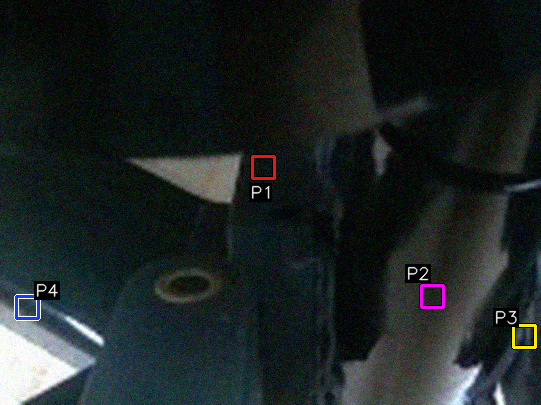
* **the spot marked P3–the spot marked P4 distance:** 7.7cm
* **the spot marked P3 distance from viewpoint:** 8.4cm
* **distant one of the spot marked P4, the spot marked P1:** the spot marked P4
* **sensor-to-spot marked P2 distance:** 7.6cm
